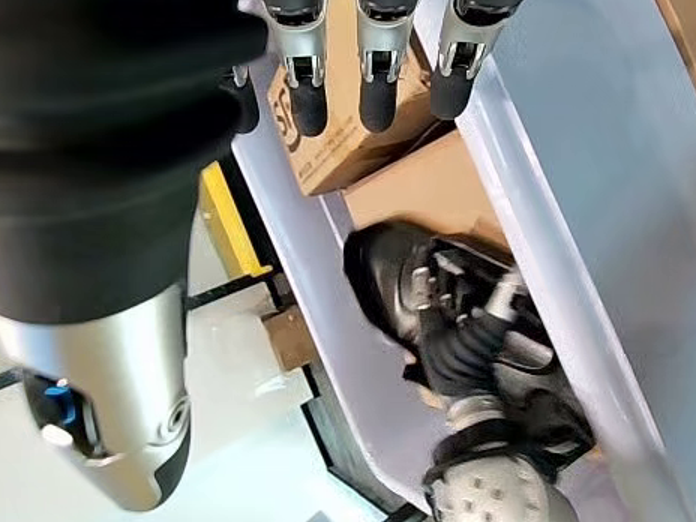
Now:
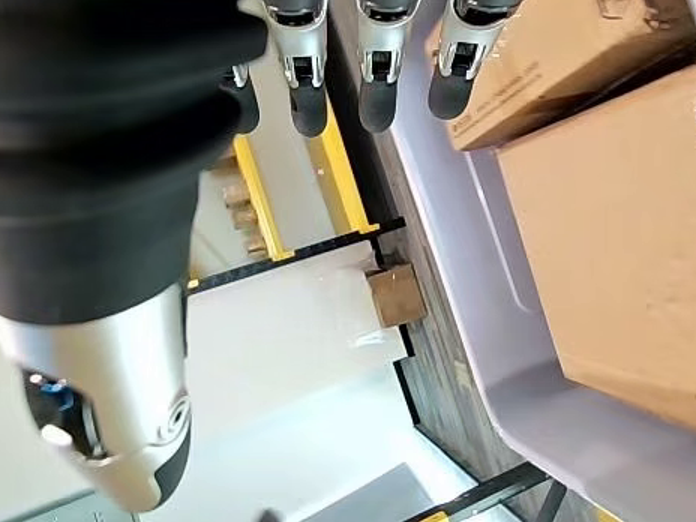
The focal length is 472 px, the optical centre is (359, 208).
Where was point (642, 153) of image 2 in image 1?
[451, 193]
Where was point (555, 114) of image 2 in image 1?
[385, 160]
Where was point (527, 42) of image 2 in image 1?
[343, 98]
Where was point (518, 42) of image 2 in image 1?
[336, 97]
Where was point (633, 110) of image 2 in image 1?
[440, 155]
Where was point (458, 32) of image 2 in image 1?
on the gripper
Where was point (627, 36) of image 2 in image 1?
[412, 94]
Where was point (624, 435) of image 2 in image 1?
hidden
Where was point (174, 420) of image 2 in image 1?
on the gripper
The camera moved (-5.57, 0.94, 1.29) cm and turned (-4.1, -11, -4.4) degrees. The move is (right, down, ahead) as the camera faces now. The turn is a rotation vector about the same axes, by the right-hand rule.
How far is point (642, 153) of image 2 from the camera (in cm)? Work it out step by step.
Same point in image 1: (451, 193)
Lens distortion: small
Without the rotation = (451, 193) rotated by (4.1, 11, 4.4) degrees = (553, 168)
Parallax in x = 553 - 642 = -89 px
Pixels from centre = 553 - 359 = 194 px
Depth = (focal length × move right - pixels from centre × move ahead) / parallax = (472 × (-5.57) - 194 × 1.29) / (-89) = (-2629.04 - 250.26) / (-89) = -2879.3 / (-89) = 32.4 cm
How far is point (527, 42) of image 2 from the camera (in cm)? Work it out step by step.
Same point in image 1: (343, 98)
Lens distortion: small
Without the rotation = (343, 98) rotated by (4.1, 11, 4.4) degrees = (445, 62)
Parallax in x = 445 - 527 = -82 px
Pixels from centre = 445 - 359 = 86 px
Depth = (focal length × move right - pixels from centre × move ahead) / parallax = (472 × (-5.57) - 86 × 1.29) / (-82) = (-2629.04 - 110.94) / (-82) = -2739.98 / (-82) = 33.4 cm
